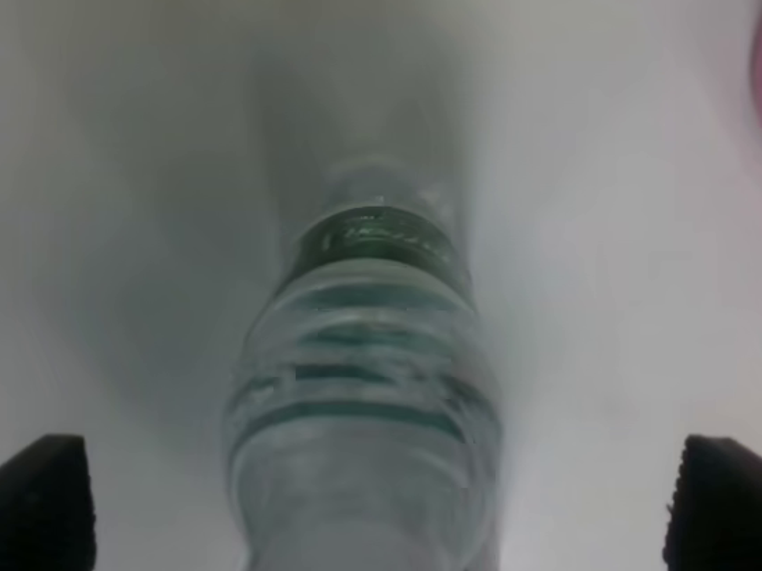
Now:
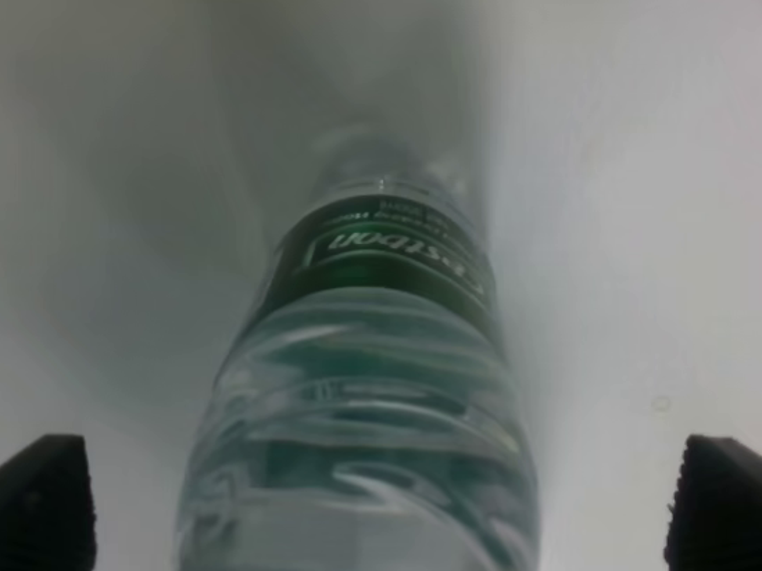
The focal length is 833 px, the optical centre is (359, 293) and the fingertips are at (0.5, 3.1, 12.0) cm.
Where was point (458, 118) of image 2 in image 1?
[446, 154]
